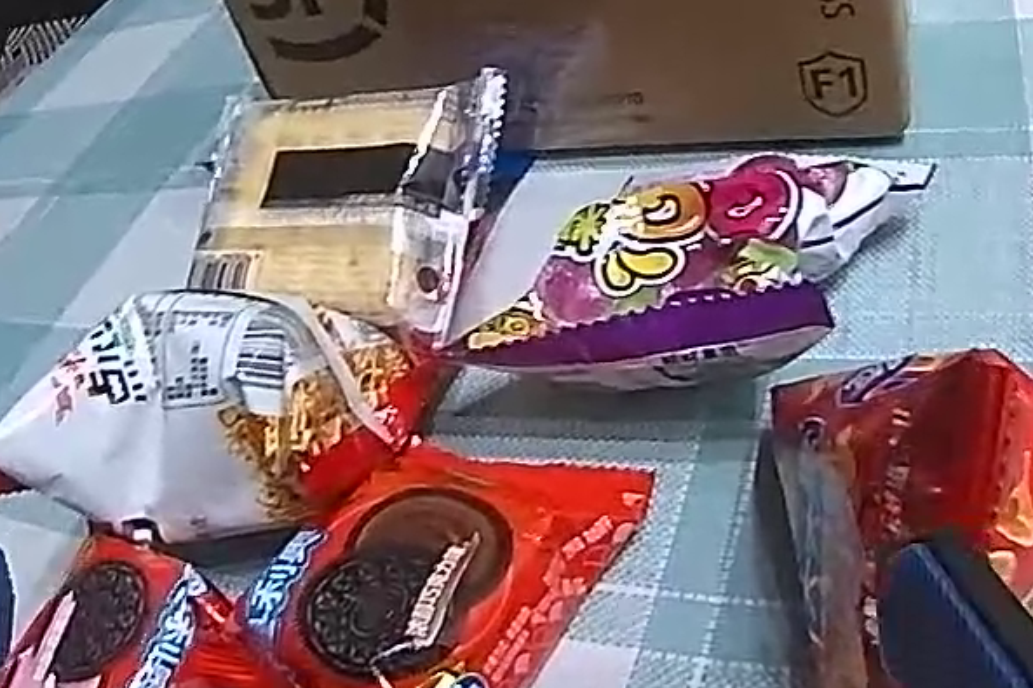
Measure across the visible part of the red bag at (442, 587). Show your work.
Actual span: about 5.7 cm
Endpoints: (325, 519), (550, 649)
Span in the image = sqrt((550 - 325)^2 + (649 - 519)^2) = 260 px
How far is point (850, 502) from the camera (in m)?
0.169
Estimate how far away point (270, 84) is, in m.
0.396
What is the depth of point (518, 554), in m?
0.222
